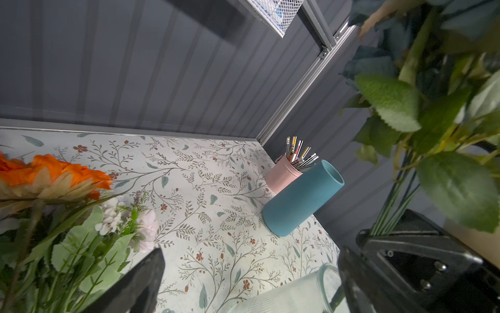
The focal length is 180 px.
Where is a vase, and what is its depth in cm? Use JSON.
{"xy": [308, 192], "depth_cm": 39.7}
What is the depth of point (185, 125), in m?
0.541
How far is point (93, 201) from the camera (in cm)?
20.3
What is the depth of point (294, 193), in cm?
41.1
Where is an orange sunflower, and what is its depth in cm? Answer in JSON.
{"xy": [51, 179], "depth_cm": 15.6}
